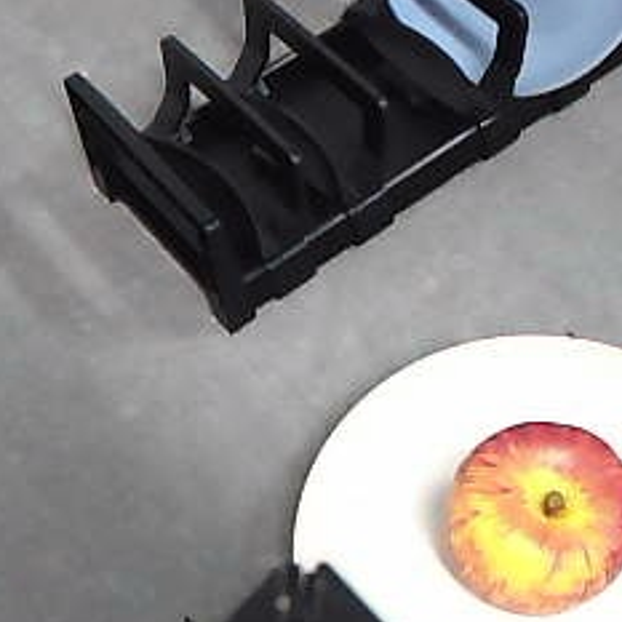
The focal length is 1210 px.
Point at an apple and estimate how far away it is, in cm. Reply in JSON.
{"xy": [540, 497], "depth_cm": 46.9}
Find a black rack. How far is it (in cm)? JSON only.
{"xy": [257, 182], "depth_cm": 59.3}
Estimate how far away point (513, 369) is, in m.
0.536
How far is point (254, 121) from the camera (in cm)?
54.5
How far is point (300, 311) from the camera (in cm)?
58.1
